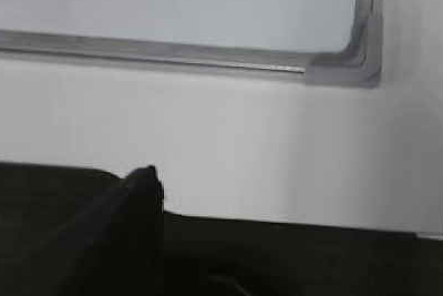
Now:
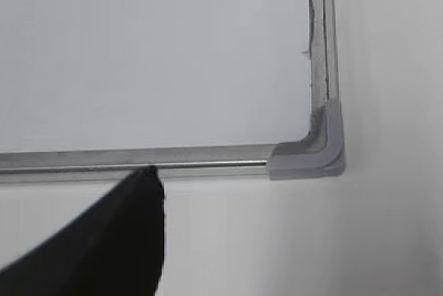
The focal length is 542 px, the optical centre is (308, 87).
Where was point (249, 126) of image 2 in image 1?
[290, 33]
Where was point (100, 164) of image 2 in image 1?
[147, 54]
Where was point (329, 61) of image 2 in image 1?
out of view
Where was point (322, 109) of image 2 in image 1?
[364, 22]
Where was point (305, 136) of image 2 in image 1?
[344, 48]
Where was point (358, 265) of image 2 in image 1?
[380, 174]
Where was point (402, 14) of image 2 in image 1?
out of view
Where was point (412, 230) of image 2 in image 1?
[435, 148]
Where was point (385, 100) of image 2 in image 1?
[427, 18]
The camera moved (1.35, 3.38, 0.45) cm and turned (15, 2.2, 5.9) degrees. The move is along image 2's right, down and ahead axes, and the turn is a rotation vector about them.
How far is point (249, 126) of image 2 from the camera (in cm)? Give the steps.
In image 1: (290, 33)
Lens distortion: small
With the camera's turn undone = (290, 33) rotated by (-15, -2.2, -5.9) degrees = (271, 179)
Parallax in y = 179 - 126 = 53 px
Pixels from centre = 179 - 87 = 92 px
Depth = (focal length * move down - pixels from centre * move ahead) / parallax = (542 * 3.38 - 92 * 0.45) / 53 = (1831.96 - 41.4) / 53 = 1790.56 / 53 = 33.8 cm
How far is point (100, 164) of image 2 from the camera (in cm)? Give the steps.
In image 1: (147, 54)
Lens distortion: small
With the camera's turn undone = (147, 54) rotated by (-15, -2.2, -5.9) degrees = (125, 216)
Parallax in y = 216 - 164 = 52 px
Pixels from centre = 216 - 87 = 129 px
Depth = (focal length * move down - pixels from centre * move ahead) / parallax = (542 * 3.38 - 129 * 0.45) / 52 = (1831.96 - 58.05) / 52 = 1773.91 / 52 = 34.1 cm
